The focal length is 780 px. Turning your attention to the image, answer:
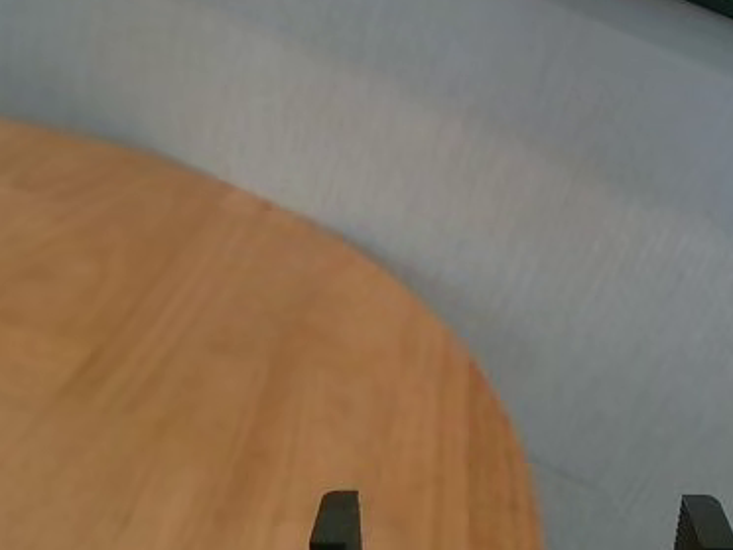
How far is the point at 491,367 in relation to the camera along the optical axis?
0.593m

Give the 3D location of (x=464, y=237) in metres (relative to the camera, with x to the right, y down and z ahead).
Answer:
(0.071, -0.027, 0.564)

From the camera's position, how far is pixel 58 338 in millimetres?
406

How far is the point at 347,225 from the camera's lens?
1.958ft

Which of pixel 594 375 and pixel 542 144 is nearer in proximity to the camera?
pixel 542 144

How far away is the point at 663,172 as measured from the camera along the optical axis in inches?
19.36

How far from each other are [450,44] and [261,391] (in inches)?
10.35

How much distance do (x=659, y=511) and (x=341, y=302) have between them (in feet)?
1.002

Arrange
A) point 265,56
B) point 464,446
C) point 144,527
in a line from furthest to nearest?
1. point 265,56
2. point 464,446
3. point 144,527

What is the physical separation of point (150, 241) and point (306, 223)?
12.4 centimetres

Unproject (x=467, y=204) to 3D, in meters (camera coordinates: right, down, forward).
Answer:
(0.073, -0.051, 0.554)

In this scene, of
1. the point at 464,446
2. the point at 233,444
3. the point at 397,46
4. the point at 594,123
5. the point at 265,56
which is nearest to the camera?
the point at 233,444

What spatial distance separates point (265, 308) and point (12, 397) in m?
0.155

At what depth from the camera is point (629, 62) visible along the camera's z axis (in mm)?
476

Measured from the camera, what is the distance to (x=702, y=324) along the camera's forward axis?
1.696ft

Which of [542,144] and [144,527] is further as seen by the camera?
[542,144]

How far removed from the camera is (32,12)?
0.635 meters

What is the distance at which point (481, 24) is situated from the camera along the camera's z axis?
0.506m

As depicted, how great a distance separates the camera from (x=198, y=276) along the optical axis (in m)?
0.491

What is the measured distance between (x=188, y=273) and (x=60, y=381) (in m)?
0.129

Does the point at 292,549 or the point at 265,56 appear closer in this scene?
the point at 292,549

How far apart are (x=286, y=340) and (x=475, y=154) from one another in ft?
0.623

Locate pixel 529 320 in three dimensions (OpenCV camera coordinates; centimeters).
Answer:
(12.1, 3.3, 56.7)
